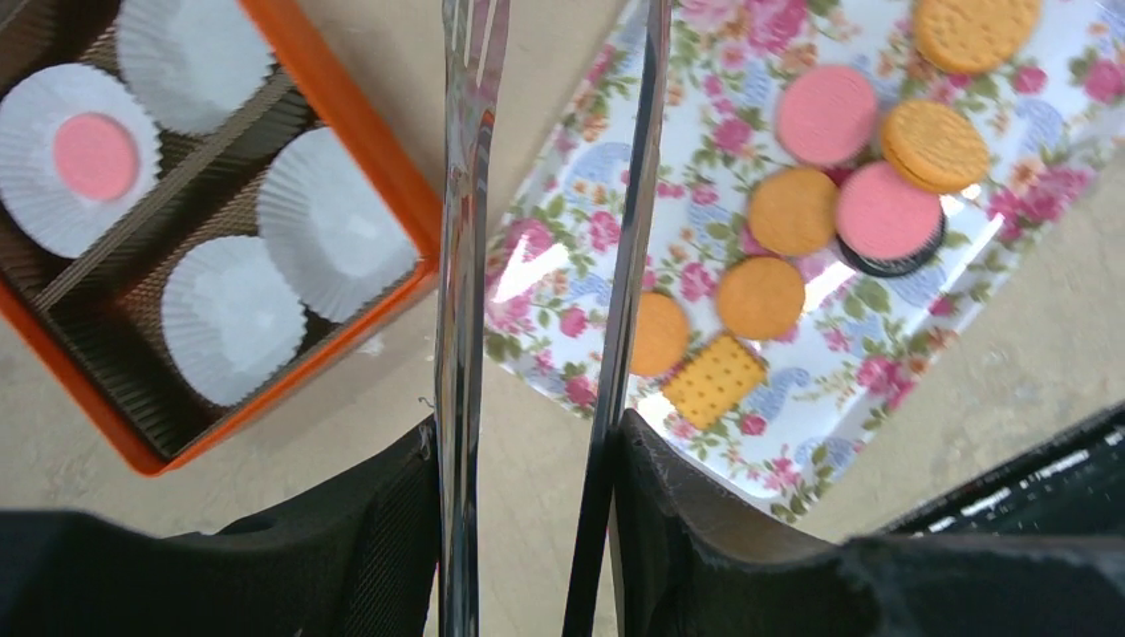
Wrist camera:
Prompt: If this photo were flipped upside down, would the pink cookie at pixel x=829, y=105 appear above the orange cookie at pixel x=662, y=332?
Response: no

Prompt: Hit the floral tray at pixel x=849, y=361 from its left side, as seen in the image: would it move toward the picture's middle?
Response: no

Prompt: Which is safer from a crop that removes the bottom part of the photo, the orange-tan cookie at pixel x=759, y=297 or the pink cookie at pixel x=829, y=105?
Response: the pink cookie

